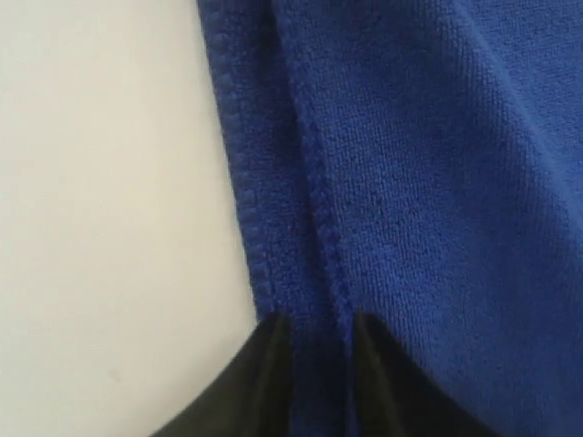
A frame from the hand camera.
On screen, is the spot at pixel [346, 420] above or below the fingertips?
In the frame, the spot at pixel [346, 420] is below the fingertips.
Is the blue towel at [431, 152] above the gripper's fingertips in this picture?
Yes.
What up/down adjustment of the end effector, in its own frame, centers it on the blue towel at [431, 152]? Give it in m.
Move 0.042 m up.
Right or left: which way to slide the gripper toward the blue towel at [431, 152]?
Easy: right.
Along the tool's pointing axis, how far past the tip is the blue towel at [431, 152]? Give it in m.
0.030 m more.
